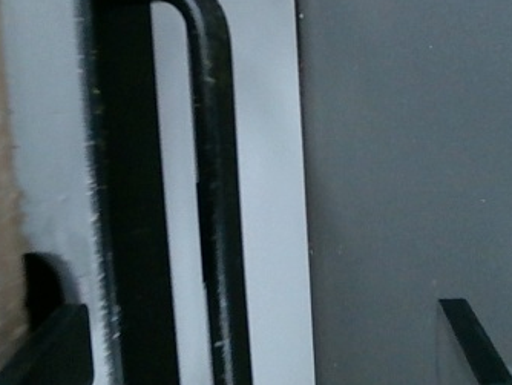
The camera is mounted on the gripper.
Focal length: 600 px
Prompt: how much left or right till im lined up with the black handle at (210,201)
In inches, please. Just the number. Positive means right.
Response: -0.6

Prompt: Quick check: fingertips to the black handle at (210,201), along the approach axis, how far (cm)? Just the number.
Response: 0.8

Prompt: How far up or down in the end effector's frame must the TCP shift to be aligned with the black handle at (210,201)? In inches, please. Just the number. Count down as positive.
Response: -1.5

